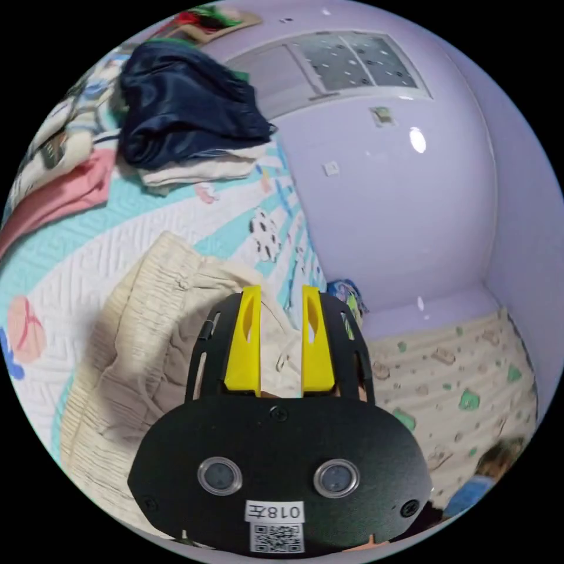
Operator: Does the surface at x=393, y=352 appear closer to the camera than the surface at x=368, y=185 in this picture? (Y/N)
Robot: N
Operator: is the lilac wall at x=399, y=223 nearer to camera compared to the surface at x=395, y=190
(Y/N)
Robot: N
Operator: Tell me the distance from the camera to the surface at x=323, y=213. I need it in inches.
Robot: 49.2 inches
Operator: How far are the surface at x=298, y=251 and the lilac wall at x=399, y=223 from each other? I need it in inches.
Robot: 41.1 inches
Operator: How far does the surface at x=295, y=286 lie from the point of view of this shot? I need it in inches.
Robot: 25.6 inches
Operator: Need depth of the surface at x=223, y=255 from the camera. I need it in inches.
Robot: 12.2 inches
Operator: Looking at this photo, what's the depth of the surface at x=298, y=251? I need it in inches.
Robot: 34.4 inches
